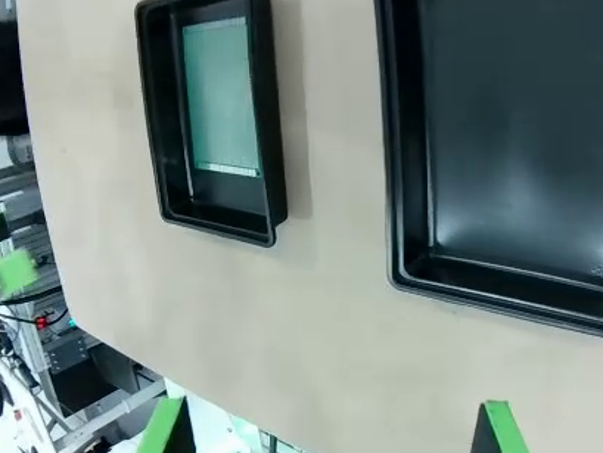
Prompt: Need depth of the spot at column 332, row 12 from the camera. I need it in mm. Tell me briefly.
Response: The spot at column 332, row 12 has a depth from the camera of 315 mm.

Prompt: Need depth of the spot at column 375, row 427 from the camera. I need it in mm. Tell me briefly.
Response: The spot at column 375, row 427 has a depth from the camera of 394 mm.

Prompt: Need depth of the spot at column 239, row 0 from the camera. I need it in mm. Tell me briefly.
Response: The spot at column 239, row 0 has a depth from the camera of 359 mm.

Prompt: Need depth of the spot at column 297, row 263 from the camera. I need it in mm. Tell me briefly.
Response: The spot at column 297, row 263 has a depth from the camera of 399 mm.

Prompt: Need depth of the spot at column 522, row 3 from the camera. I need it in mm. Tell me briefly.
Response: The spot at column 522, row 3 has a depth from the camera of 237 mm.

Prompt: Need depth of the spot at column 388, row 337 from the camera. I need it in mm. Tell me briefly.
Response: The spot at column 388, row 337 has a depth from the camera of 360 mm.

